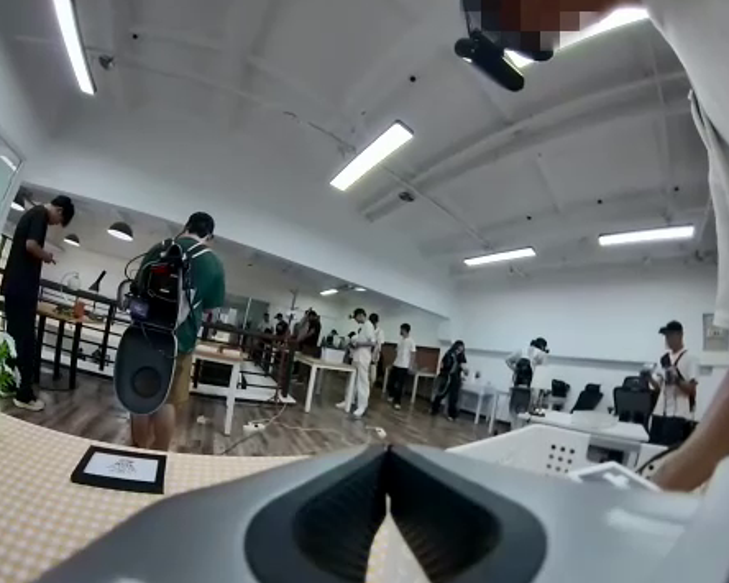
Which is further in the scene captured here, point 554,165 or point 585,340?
point 585,340

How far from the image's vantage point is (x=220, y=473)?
0.383 meters

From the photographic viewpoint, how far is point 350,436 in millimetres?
2453

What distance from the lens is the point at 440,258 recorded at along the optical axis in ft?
16.137

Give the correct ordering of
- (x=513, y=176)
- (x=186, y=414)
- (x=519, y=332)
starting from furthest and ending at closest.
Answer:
1. (x=519, y=332)
2. (x=513, y=176)
3. (x=186, y=414)

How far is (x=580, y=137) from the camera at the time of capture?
1.802m

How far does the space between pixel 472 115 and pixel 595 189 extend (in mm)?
1760

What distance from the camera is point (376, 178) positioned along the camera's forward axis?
3441mm

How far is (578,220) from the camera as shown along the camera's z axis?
2.784 meters

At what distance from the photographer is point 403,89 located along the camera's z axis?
214.4cm

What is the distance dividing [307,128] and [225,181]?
50.02 inches

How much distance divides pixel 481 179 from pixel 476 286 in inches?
101.17

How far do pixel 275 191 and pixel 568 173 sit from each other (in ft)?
12.393

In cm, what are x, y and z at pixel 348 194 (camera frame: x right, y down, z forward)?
(-25.8, -157.0, 391.4)

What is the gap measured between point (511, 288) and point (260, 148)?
16.083ft

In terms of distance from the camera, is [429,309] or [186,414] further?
[429,309]

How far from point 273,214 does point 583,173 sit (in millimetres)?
3945

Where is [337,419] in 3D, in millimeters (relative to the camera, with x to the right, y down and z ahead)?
(-365, 1644, 2919)

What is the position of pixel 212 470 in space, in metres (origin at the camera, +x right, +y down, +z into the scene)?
(-0.318, 0.357, 0.387)

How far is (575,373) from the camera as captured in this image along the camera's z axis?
3.129 m

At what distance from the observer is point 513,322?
4.157 metres

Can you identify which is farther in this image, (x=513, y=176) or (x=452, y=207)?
(x=452, y=207)

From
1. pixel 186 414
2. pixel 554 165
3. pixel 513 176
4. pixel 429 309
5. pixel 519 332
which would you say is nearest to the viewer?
pixel 186 414
